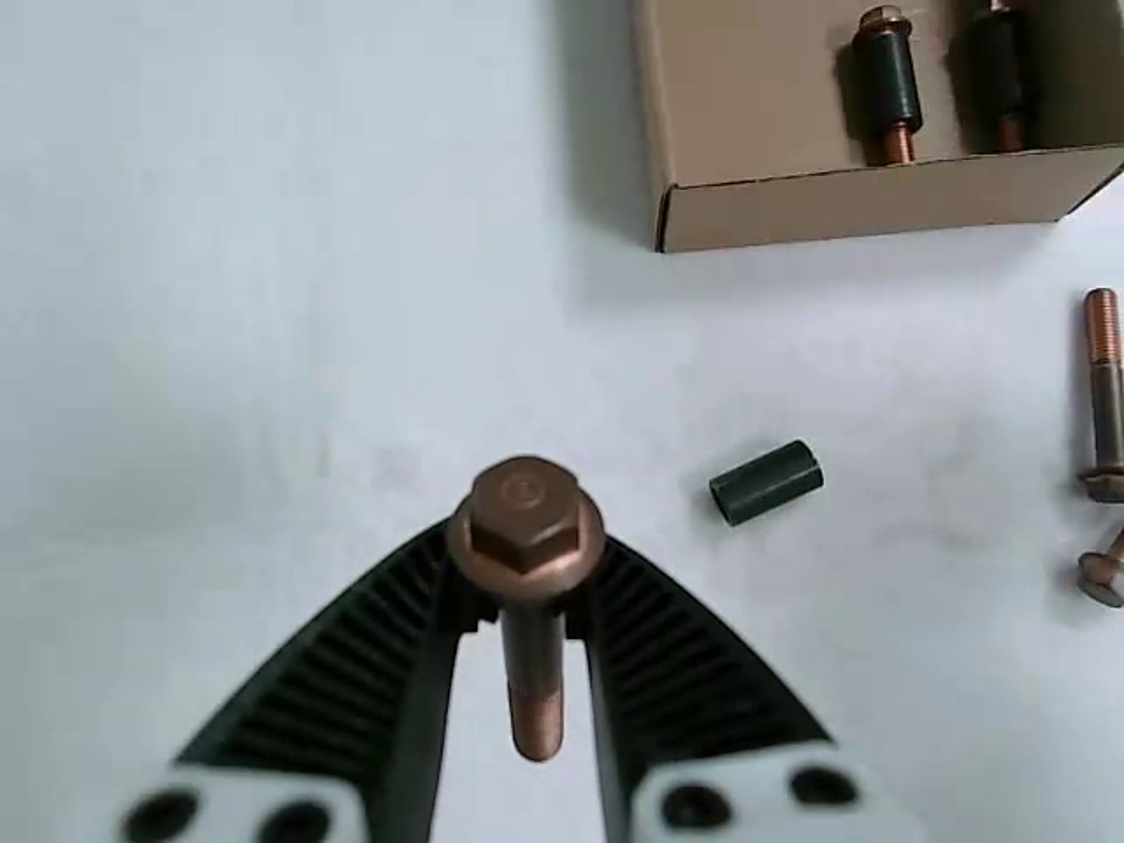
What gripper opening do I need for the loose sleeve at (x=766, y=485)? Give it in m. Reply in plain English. Close to 0.017 m.
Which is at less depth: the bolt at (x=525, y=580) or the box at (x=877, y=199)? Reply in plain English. It looks like the bolt is nearer.
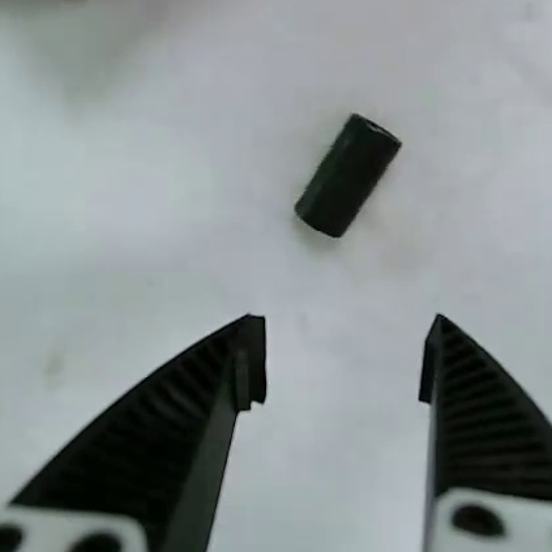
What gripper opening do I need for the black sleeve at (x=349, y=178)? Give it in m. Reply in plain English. Close to 0.018 m.
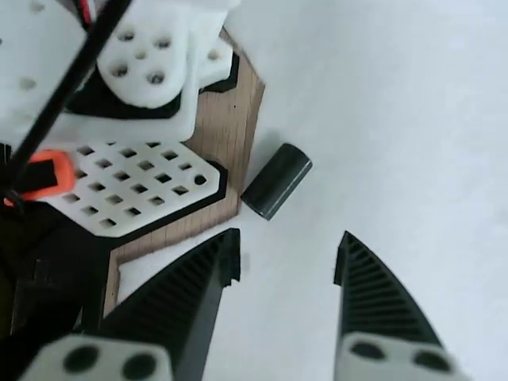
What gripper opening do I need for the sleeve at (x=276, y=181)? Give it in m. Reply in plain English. Close to 0.018 m.
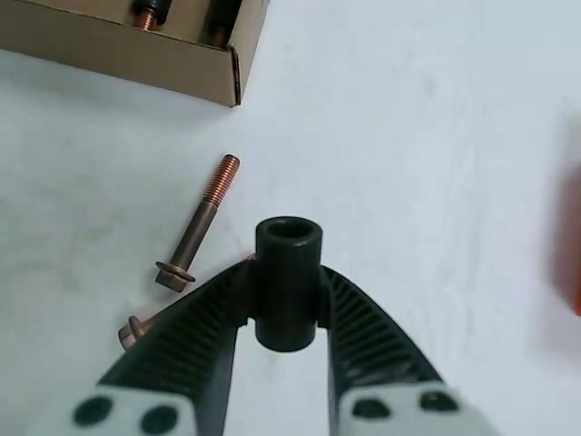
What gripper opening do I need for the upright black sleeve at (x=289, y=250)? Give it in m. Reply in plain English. Close to 0.021 m.
